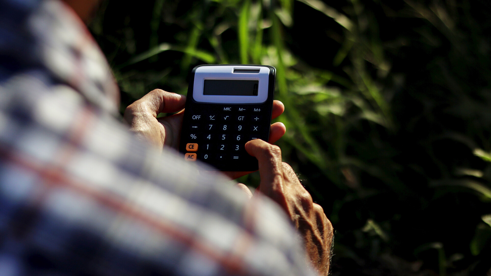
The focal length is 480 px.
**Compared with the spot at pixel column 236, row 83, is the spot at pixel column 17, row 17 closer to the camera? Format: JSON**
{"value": true}

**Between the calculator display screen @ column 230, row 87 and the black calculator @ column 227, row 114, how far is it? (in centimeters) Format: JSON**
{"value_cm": 2.8}

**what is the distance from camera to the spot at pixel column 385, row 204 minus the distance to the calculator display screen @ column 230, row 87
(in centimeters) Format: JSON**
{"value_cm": 9.6}

